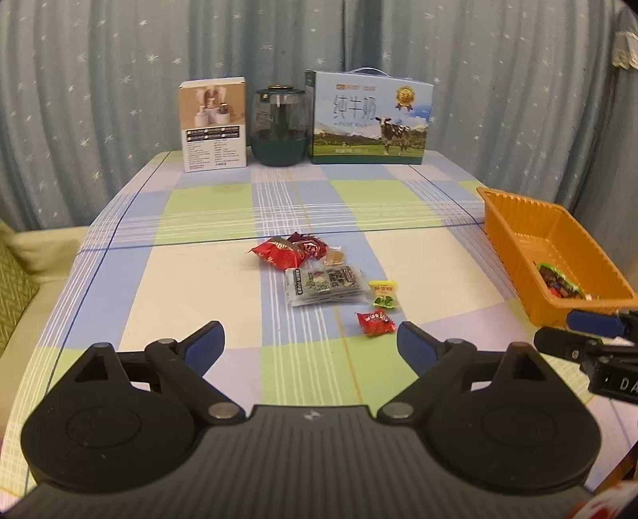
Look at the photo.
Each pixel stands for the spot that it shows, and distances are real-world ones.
- the spot at pixel (401, 316) distance from the spot at pixel (524, 219): 33.8 centimetres
- the spot at pixel (219, 220) → the spot at pixel (220, 175) length: 17.7 centimetres
- depth to the spot at pixel (219, 220): 42.5 centimetres
